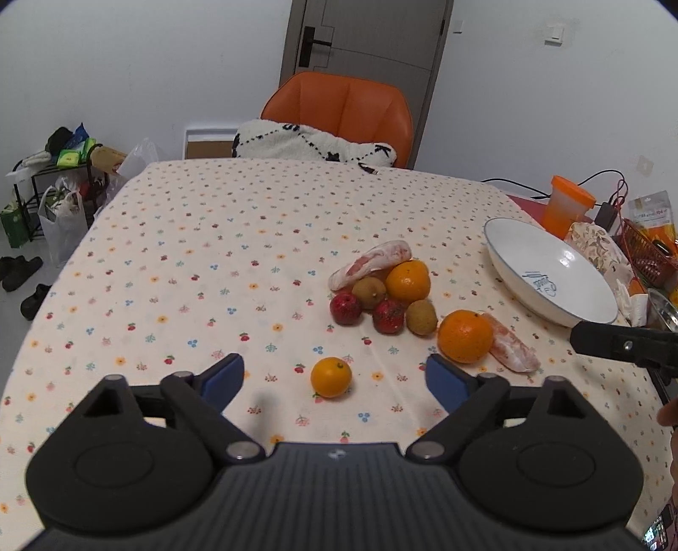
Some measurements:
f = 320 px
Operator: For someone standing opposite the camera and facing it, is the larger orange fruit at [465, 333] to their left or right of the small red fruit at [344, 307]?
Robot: left
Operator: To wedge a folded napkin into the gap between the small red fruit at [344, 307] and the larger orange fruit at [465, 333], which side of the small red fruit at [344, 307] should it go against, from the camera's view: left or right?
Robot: right
